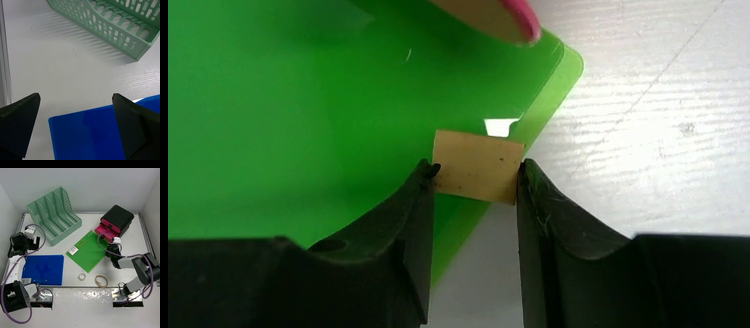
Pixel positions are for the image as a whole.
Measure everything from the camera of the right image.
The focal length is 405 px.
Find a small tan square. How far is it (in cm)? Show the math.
Position in the image: (476, 165)
Endpoints: (432, 161), (517, 172)
Apparent span = √((517 − 432)² + (172 − 161)²) = 86 px
True span ≈ 2.9 cm
Distance = focal length × true span / apparent span = 405 × 2.9 / 86 = 13.7 cm
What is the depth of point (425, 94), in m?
0.166
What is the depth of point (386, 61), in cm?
16.9
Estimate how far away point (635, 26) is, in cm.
16.1
